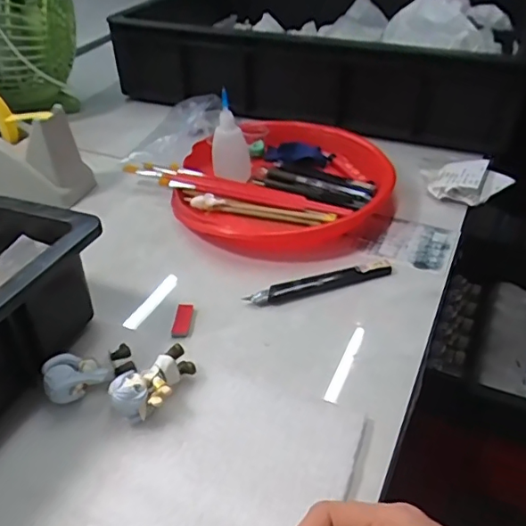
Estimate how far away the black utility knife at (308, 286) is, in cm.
48.3
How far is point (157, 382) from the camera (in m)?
0.363
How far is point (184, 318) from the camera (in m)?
0.451
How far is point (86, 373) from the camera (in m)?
0.376
